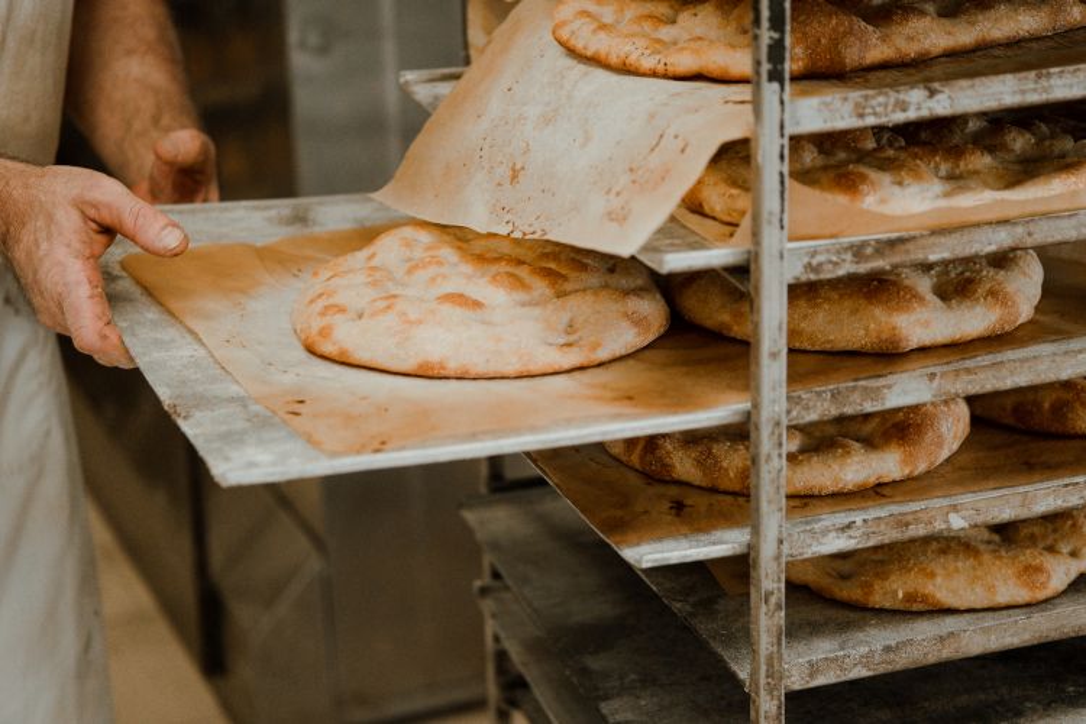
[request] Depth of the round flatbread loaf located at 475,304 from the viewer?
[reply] around 131 cm
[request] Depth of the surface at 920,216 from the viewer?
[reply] around 118 cm
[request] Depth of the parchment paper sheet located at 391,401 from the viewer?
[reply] around 123 cm
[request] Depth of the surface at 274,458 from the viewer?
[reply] around 112 cm
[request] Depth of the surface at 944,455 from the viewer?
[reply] around 130 cm
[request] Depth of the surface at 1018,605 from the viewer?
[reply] around 128 cm
